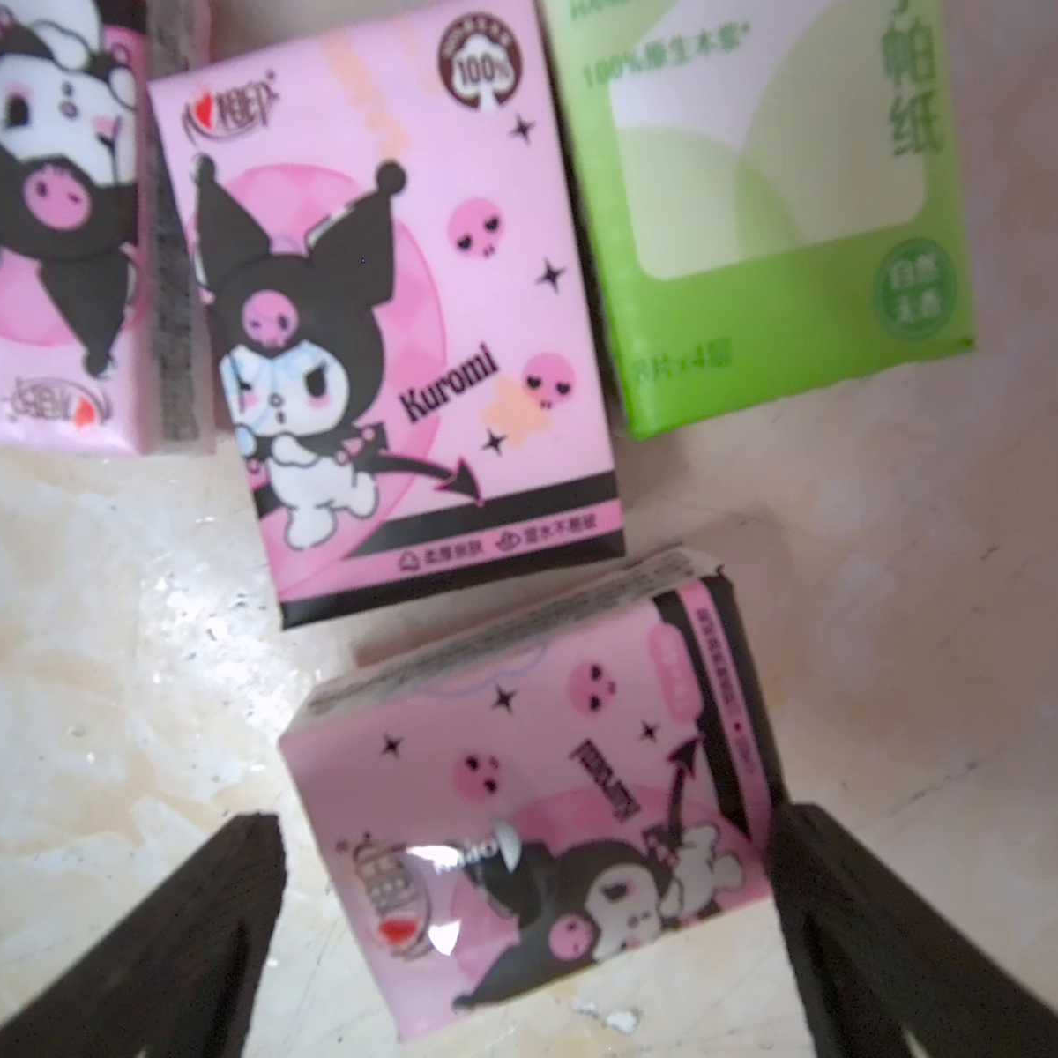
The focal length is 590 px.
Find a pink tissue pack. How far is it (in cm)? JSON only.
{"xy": [540, 780], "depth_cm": 8.8}
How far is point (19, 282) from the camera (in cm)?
8.1
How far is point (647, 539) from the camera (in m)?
0.114
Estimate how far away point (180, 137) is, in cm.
8.0
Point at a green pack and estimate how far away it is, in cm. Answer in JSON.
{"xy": [756, 119], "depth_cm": 7.9}
